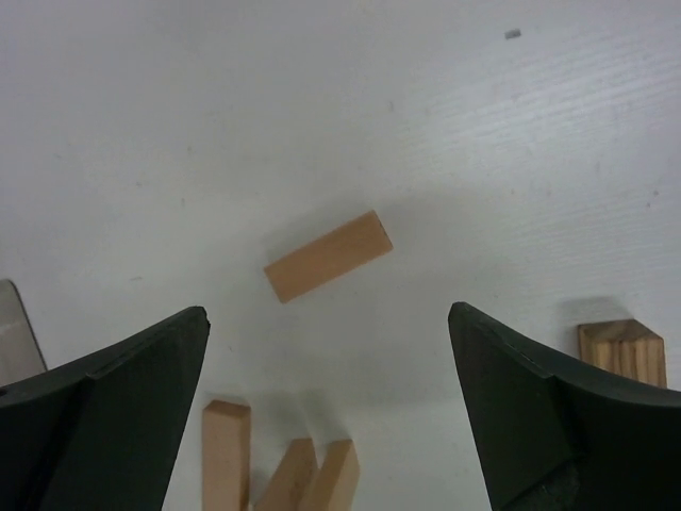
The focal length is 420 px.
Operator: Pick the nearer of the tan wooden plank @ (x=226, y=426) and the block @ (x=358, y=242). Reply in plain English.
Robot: The block is closest.
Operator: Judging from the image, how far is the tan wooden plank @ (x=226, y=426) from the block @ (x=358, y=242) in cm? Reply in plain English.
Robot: Straight line: 15 centimetres.
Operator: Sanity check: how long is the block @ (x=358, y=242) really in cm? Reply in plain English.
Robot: Around 7 centimetres, longest side.
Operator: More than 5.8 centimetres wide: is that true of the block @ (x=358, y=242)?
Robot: No
